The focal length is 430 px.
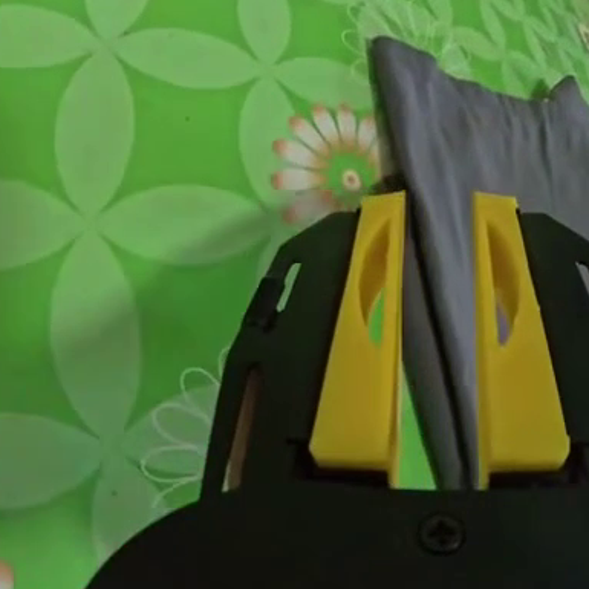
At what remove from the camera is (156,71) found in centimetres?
16.9

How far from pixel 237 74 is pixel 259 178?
2.13 inches

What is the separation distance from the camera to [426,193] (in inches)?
8.27

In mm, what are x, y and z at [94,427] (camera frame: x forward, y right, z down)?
(139, -68, 45)

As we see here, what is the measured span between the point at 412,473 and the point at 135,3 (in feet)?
0.818

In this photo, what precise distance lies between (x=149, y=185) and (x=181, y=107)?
0.039m

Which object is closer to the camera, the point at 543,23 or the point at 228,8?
the point at 228,8

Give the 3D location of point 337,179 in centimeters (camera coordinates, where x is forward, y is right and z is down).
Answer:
(20.4, 2.0, -5.5)

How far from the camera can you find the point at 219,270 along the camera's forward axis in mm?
170

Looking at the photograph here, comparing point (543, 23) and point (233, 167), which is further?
point (543, 23)

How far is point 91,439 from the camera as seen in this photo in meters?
0.138

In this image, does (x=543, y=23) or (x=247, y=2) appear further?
(x=543, y=23)

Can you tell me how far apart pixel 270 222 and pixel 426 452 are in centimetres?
12.7

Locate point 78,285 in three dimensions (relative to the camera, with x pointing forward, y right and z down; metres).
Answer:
(0.145, -0.075, 0.000)

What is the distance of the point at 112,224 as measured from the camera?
153mm

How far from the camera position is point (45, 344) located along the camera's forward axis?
13.6cm

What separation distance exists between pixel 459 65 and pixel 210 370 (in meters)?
0.277

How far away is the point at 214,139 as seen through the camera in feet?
0.585

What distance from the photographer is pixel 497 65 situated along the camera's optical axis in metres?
0.305

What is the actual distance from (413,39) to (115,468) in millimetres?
297

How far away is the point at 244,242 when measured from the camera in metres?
0.176
